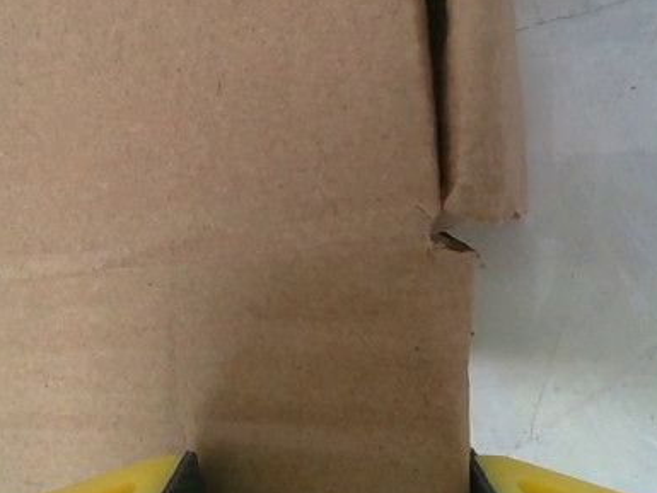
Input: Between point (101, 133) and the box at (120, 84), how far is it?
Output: 9 millimetres
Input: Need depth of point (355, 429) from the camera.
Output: 87 millimetres
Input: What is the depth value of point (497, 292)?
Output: 125 millimetres
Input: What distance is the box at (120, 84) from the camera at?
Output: 106 millimetres
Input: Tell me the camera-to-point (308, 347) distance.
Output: 89 millimetres
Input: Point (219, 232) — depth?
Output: 97 millimetres
